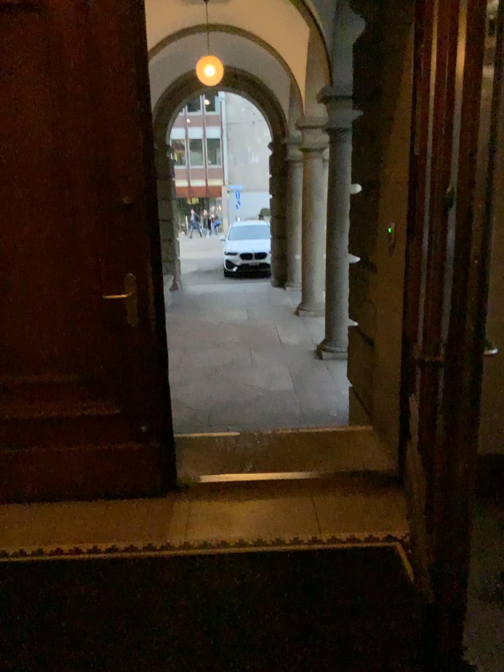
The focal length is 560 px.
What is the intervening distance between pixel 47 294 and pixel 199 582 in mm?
1431

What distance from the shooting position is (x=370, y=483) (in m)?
2.81

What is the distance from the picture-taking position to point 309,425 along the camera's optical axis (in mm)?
3471

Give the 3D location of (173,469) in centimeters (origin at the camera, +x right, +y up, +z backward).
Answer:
(-41, -74, -291)

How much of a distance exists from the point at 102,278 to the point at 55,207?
37cm

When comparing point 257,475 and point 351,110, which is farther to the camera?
point 351,110

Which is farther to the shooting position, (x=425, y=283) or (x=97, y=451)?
(x=97, y=451)

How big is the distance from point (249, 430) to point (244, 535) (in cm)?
98

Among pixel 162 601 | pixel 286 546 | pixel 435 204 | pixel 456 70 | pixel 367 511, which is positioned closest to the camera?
pixel 456 70

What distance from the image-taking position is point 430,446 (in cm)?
178

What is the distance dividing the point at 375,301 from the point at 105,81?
72.7 inches

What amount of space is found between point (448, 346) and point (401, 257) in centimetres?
100

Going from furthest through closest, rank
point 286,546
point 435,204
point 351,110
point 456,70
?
point 351,110 > point 286,546 > point 435,204 > point 456,70

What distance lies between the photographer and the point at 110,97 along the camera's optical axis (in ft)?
7.73

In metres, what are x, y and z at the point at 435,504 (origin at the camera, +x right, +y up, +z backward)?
(0.56, -0.53, -1.68)

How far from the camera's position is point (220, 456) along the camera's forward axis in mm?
3090

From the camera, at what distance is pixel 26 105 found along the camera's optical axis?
2.38 meters

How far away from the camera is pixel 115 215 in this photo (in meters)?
2.47

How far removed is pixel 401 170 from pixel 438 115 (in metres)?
1.03

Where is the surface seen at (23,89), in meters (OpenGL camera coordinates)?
(-0.97, 1.02, -2.37)

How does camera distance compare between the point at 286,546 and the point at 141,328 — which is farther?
the point at 141,328

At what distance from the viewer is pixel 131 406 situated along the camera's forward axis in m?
2.69

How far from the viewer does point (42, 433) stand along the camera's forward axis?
2.71 meters
